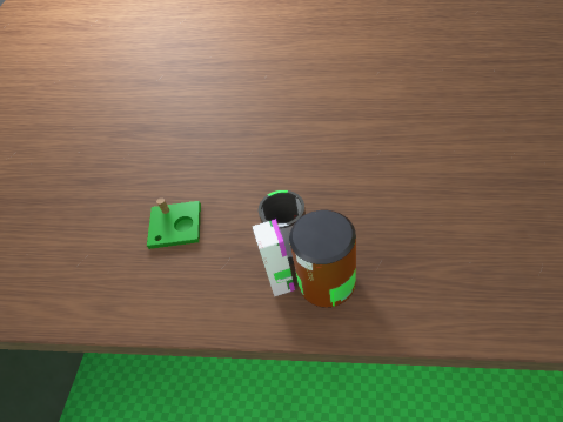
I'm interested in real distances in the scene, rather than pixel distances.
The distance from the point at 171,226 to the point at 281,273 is 208mm.
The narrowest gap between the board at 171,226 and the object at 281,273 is 119mm.
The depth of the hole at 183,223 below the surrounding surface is 7mm.
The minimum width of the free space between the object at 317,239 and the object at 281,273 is 6mm.
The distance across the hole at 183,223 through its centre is 28mm.
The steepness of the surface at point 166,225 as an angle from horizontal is 0 deg.
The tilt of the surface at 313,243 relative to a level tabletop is 0 deg.
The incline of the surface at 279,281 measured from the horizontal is 90 deg.
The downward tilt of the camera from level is 50 deg.
